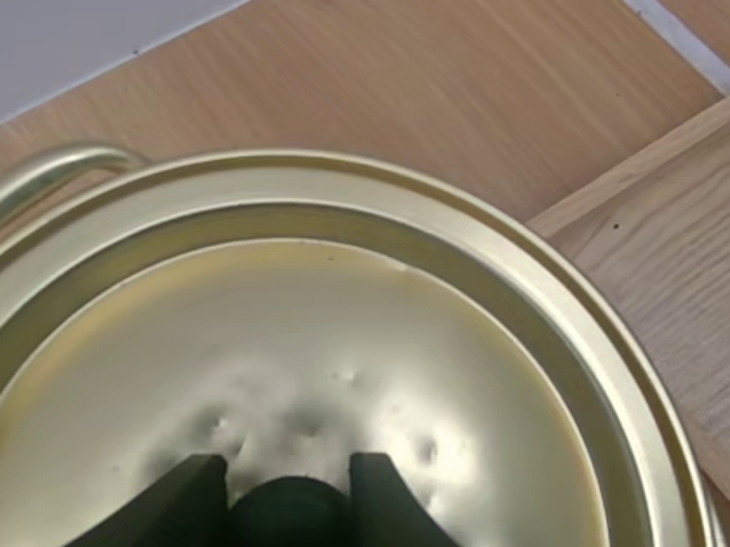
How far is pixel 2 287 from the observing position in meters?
0.139

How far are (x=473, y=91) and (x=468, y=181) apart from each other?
4.1 centimetres

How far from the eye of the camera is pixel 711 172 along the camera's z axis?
245 mm

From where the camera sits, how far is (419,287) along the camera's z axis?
15.0 centimetres

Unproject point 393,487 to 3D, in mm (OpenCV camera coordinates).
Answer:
(5, 35, 107)

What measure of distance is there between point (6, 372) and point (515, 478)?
108 millimetres

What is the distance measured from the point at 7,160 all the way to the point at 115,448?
0.154 meters

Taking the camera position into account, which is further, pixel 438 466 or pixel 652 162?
pixel 652 162

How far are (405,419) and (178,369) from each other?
0.162 feet

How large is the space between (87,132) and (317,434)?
0.552 feet

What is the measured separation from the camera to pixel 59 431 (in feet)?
0.451

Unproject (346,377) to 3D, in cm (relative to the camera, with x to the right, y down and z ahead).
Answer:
(-0.4, 2.2, 14.3)

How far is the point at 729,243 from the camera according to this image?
0.234m

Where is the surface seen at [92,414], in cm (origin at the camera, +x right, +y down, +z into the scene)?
(-5.7, 2.9, 13.9)

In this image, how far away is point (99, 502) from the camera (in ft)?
0.438

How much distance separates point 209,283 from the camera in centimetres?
14.7

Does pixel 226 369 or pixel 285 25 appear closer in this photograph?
pixel 226 369

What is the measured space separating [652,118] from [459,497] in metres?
0.191

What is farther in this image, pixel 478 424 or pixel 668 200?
pixel 668 200

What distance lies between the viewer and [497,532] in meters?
0.133

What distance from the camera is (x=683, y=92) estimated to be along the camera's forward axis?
271mm
